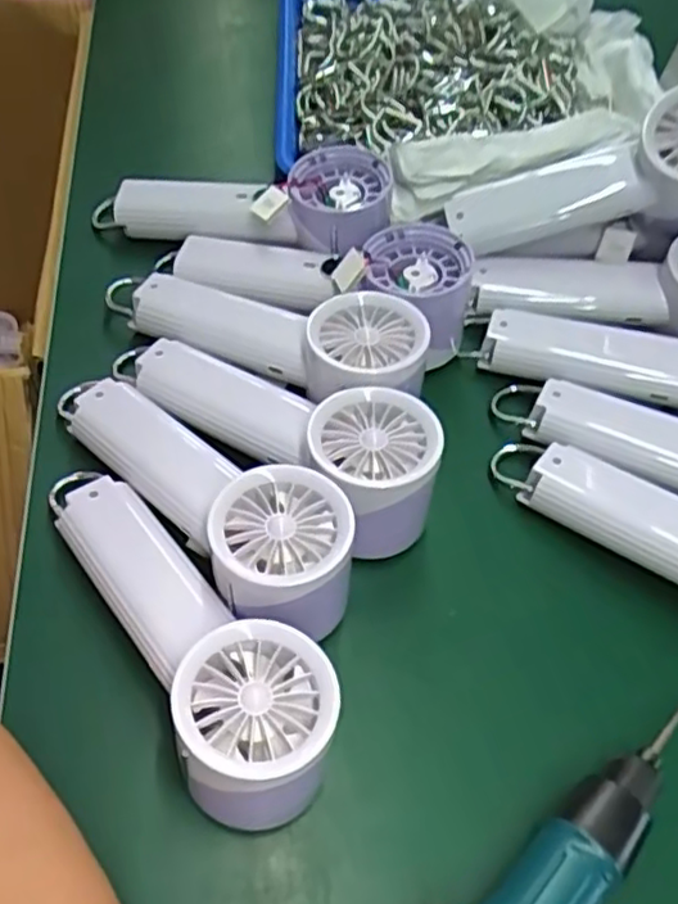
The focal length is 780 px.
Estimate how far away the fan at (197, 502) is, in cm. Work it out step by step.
Edge pixels: (59, 416), (352, 556)
Real span ≈ 16.3 cm
Span in pixels = sqrt((352 - 59)^2 + (556 - 416)^2) = 325 px
Depth = focal length * real span / span in pixels = 780 * 16.3 / 325 = 39.1 cm
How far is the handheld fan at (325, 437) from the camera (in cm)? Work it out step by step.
Edge pixels: (160, 338), (420, 536)
Real span ≈ 17.2 cm
Span in pixels = sqrt((420 - 160)^2 + (536 - 338)^2) = 327 px
Depth = focal length * real span / span in pixels = 780 * 17.2 / 327 = 41.0 cm
